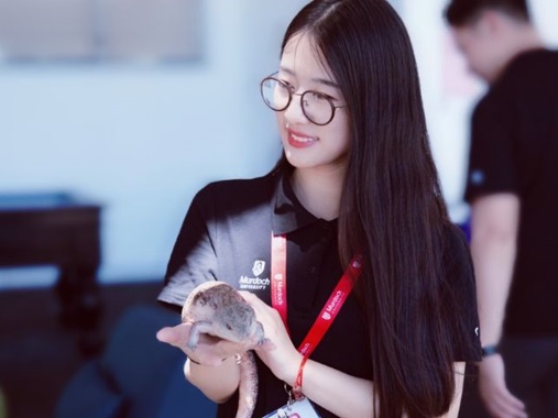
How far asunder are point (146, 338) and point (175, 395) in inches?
11.6

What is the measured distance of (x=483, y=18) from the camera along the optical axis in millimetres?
2347

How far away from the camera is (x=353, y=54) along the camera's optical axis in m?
1.22

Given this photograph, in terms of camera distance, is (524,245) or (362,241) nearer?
(362,241)

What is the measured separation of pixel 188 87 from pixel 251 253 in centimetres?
551

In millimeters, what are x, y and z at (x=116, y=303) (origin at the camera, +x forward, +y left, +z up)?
(6296, 1126, -651)

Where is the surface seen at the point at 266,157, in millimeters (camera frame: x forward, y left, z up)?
(6916, 92, 389)

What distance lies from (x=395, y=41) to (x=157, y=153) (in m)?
5.52

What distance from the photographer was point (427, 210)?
4.27 feet

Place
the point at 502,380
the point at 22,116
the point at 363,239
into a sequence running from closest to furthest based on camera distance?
the point at 363,239, the point at 502,380, the point at 22,116

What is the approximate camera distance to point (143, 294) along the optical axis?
6438 millimetres

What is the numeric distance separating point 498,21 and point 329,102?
1.27 metres

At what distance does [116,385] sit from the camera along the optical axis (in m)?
2.11

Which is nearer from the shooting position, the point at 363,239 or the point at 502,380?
the point at 363,239

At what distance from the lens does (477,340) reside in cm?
131

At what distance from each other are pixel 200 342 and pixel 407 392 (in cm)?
31

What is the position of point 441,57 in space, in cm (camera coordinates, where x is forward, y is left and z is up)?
(496, -89, 83)

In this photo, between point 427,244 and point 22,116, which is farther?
point 22,116

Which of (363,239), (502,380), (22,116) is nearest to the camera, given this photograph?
(363,239)

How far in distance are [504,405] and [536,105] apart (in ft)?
2.41

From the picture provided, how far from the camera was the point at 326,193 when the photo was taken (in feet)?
4.41

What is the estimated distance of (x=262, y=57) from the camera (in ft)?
22.2

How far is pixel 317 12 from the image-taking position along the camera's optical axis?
1.27m
